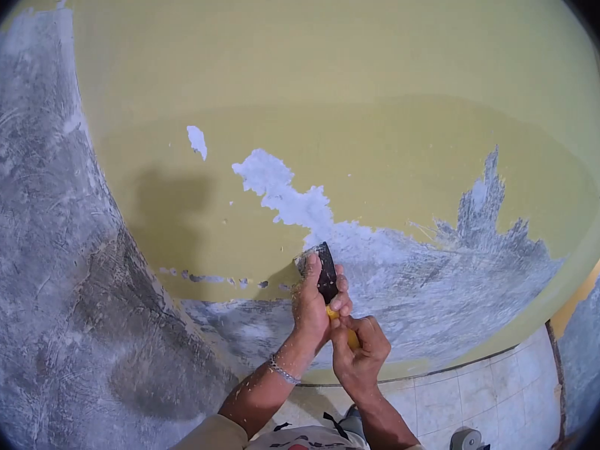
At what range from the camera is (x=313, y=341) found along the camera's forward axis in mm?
303

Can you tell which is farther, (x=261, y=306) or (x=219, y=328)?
(x=219, y=328)

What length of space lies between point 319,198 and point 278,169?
0.066 meters

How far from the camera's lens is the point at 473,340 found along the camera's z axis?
78.1 cm

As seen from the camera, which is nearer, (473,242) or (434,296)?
(473,242)

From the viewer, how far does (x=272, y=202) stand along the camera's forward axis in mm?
299

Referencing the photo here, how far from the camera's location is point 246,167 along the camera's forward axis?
0.266 m

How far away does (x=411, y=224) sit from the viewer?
315 millimetres

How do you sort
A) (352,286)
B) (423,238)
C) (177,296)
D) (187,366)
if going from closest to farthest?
(423,238) < (352,286) < (177,296) < (187,366)

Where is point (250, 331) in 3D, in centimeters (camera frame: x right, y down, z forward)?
(-13.8, 30.3, 59.6)

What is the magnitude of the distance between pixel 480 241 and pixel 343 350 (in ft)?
1.060

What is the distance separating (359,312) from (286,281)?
201mm

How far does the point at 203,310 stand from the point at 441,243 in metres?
0.558

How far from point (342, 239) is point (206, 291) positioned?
321mm

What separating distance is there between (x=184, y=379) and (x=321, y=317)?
0.552m

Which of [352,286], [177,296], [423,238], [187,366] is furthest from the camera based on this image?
[187,366]

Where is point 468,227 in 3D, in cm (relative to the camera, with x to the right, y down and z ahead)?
(28.8, 0.4, 31.7)

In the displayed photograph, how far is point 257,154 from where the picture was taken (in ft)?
0.831

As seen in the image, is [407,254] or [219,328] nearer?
[407,254]

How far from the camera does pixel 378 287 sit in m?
0.429

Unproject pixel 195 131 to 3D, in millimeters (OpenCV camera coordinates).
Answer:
(-120, -109, 232)

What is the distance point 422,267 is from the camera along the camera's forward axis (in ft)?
1.260

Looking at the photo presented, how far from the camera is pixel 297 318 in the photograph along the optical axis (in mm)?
314
